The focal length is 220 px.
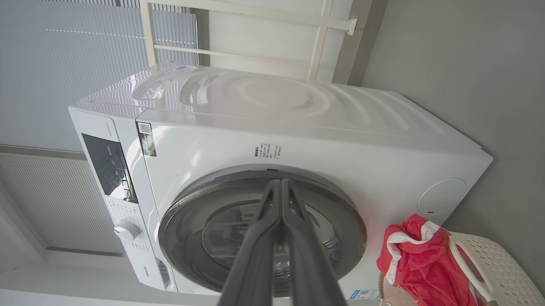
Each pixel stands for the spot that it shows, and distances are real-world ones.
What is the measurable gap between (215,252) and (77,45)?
1.42m

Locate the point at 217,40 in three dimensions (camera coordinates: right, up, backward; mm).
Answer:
(-303, 615, -1235)

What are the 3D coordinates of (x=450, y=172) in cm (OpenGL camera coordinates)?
(34.8, -3.7, -41.4)

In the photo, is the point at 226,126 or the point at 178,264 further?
the point at 178,264

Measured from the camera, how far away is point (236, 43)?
124.0 cm

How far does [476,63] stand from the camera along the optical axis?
1.789ft

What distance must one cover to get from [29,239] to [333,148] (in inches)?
101.54

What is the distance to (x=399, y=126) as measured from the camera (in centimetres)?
49.7

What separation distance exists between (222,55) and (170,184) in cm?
99.0

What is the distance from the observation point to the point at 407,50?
863 millimetres

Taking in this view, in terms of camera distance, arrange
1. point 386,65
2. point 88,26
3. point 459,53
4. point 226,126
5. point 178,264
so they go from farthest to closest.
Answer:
1. point 88,26
2. point 386,65
3. point 459,53
4. point 178,264
5. point 226,126

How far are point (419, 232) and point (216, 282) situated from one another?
49.5 centimetres

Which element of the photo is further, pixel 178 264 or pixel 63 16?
pixel 63 16

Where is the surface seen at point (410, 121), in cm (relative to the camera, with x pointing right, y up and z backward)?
(33.5, 7.5, -53.1)

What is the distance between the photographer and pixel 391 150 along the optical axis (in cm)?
40.2

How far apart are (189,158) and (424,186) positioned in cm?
46.2

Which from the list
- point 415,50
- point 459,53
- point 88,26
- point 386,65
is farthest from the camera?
point 88,26

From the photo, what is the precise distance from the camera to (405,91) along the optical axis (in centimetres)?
84.0

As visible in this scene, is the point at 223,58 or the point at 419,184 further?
the point at 223,58

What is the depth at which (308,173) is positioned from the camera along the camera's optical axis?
16.33 inches

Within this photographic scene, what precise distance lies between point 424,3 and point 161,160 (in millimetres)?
993

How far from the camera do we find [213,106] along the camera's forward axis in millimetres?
476

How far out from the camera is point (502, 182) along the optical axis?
0.44m
